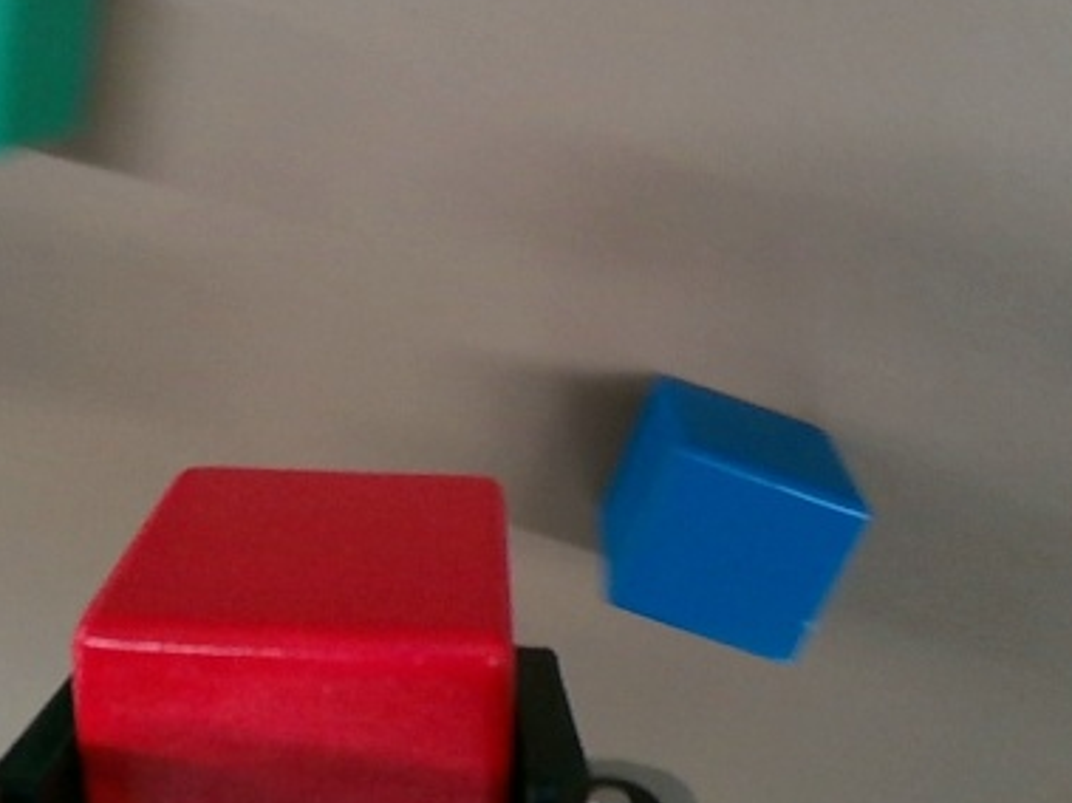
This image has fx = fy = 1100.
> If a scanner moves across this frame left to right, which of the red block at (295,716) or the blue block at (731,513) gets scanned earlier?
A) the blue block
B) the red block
B)
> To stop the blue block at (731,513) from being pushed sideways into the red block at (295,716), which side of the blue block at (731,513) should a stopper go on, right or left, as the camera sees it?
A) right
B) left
B)
